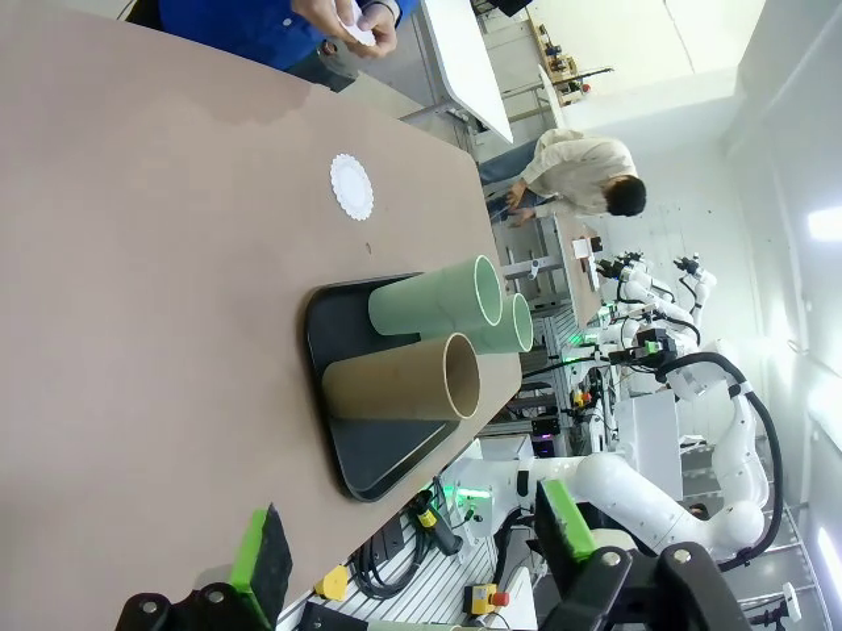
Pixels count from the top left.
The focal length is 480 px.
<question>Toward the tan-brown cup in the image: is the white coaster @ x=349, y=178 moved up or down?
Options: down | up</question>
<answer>down</answer>
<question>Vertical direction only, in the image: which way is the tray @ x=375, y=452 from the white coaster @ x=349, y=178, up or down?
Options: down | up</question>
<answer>down</answer>
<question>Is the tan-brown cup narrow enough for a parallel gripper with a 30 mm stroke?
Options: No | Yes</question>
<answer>No</answer>
